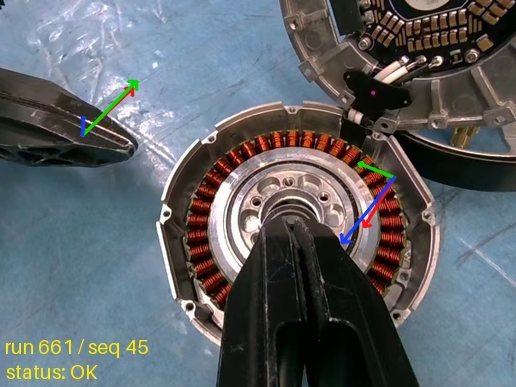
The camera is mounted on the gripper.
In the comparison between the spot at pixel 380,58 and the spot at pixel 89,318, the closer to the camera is the spot at pixel 380,58.
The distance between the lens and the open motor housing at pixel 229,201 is 124 millimeters.
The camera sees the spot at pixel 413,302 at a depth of 98 millimeters.
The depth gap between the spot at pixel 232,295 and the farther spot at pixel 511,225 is 67 millimeters.
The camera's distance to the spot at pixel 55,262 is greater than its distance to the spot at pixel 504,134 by 36 millimeters.
